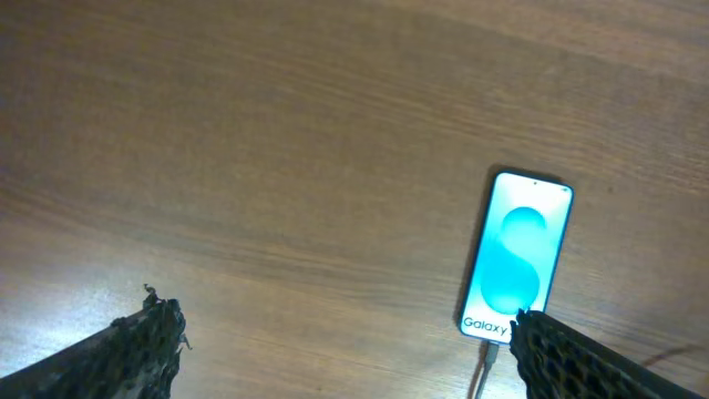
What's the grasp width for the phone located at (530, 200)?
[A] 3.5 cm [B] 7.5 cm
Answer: [B]
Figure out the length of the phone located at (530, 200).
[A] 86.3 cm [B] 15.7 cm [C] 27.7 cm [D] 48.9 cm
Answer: [B]
